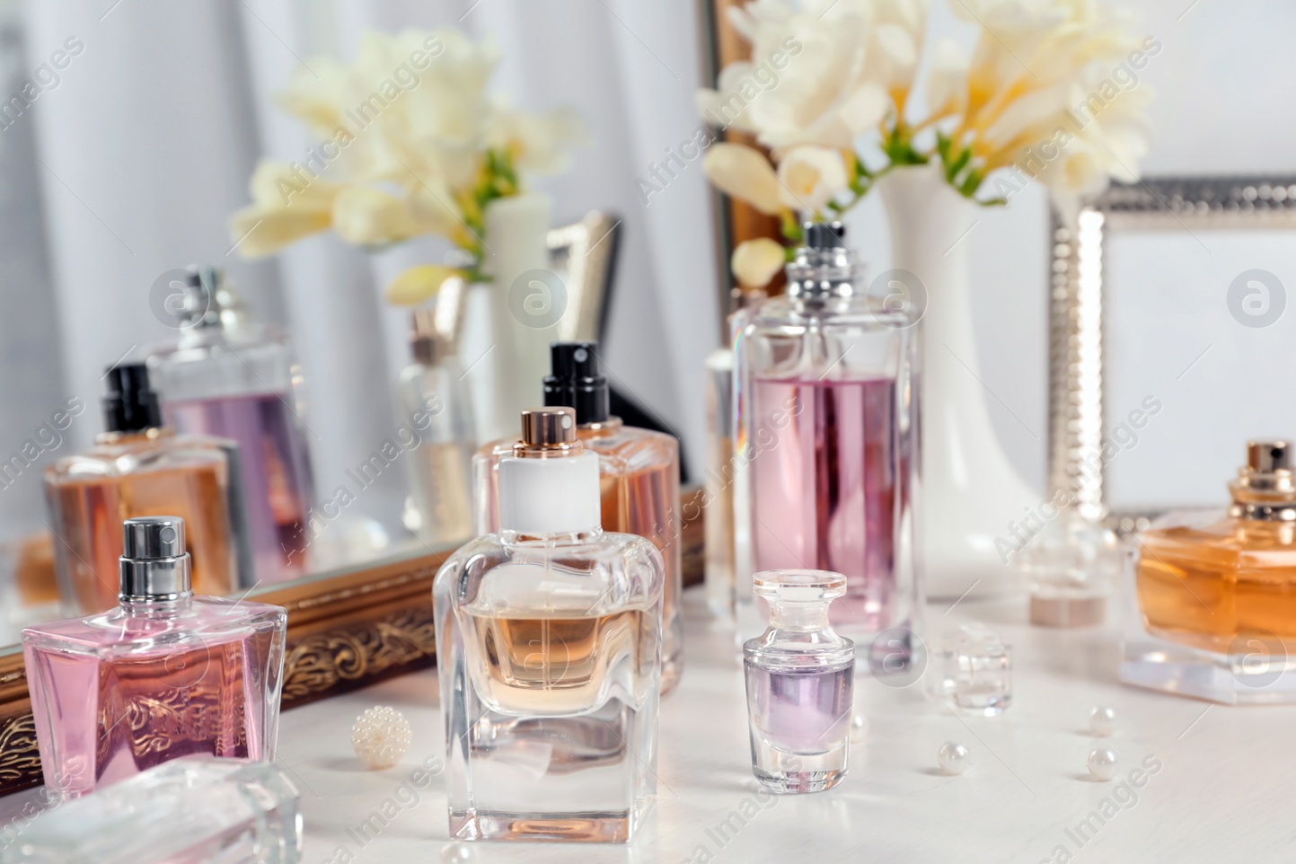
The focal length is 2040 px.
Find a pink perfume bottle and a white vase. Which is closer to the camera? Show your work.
Pink perfume bottle: pixel (830, 438), depth ≈ 56.1 cm
White vase: pixel (952, 395), depth ≈ 64.7 cm
Depths: 56.1 < 64.7
Closer to the camera: pink perfume bottle
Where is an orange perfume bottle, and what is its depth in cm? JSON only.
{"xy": [618, 477], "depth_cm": 52.9}
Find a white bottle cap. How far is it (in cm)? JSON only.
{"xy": [550, 479], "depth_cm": 44.5}
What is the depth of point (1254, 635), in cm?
52.6
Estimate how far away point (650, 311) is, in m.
0.677
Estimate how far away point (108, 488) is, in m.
0.512
